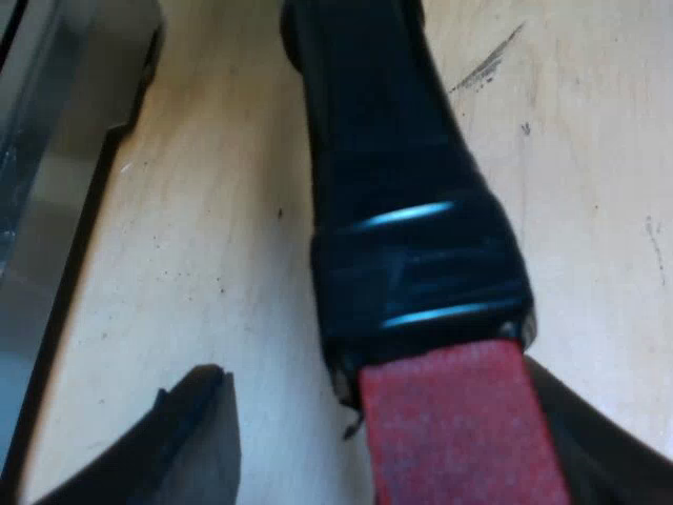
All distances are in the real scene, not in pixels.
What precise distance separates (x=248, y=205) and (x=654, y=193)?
0.171m

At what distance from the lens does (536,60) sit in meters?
0.299

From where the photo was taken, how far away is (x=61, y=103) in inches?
9.83

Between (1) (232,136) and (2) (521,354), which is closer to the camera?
(2) (521,354)

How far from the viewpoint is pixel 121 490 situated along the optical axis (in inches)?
3.00

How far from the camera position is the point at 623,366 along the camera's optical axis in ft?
0.776

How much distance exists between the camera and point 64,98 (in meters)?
0.251

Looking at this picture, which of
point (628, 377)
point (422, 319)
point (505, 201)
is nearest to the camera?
point (422, 319)

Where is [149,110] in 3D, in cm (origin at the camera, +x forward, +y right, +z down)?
(30.8, -9.4, -7.6)

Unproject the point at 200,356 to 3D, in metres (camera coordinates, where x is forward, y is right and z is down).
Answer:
(0.254, -0.058, 0.035)

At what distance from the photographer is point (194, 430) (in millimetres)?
92

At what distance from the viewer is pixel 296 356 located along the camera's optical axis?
250mm

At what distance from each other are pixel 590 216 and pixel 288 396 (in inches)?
5.59

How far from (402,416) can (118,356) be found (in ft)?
0.689

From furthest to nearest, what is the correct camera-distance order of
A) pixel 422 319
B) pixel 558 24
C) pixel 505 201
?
1. pixel 558 24
2. pixel 505 201
3. pixel 422 319

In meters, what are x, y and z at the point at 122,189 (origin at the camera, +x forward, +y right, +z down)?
(0.291, -0.101, -0.036)

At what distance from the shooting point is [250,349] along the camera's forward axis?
253mm

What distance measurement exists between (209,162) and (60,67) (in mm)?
71

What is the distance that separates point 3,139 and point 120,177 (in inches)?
2.42

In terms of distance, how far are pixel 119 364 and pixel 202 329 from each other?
1.38 inches

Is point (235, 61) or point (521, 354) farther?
point (235, 61)

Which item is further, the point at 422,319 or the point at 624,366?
the point at 624,366

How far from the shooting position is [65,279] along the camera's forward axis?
0.271 metres
